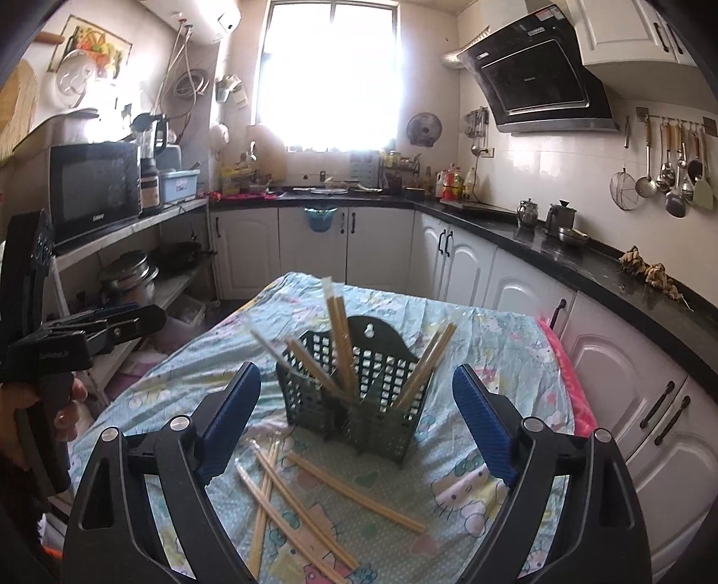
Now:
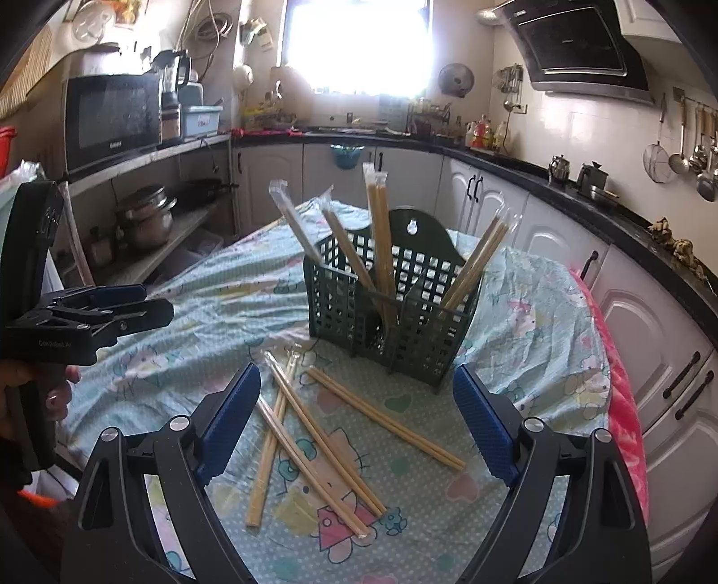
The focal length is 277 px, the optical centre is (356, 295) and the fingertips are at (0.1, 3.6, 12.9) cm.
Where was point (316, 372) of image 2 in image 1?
[295, 456]
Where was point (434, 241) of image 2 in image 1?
[389, 342]
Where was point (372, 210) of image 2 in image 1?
[331, 319]
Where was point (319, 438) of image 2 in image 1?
[301, 511]
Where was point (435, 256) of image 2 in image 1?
[391, 355]
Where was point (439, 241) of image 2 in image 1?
[394, 343]
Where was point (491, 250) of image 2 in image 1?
[440, 347]
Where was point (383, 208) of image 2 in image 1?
[342, 315]
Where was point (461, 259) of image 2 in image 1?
[414, 357]
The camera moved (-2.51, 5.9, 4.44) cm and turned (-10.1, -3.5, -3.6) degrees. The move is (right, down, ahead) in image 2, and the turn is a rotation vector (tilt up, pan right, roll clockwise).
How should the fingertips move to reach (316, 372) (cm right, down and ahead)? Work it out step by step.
In image 1: (295, 456)
Lens distortion: too large to triangulate
Estimated depth ≈ 29.1 cm
Right of the camera ≈ -4.4 cm
Down from the camera ≈ 8.4 cm
Offset = (right, down, depth) − fingertips = (-4.4, 8.4, 29.1) − (0.1, 3.6, 12.9) = (-4.5, 4.8, 16.2) cm
Is that point where the fingertips would close? no
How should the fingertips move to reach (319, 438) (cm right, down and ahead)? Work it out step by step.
In image 1: (301, 511)
Lens distortion: too large to triangulate
Estimated depth ≈ 22.5 cm
Right of the camera ≈ -3.3 cm
Down from the camera ≈ 13.0 cm
Offset = (right, down, depth) − fingertips = (-3.3, 13.0, 22.5) − (0.1, 3.6, 12.9) = (-3.4, 9.4, 9.6) cm
Is that point where the fingertips would close? no
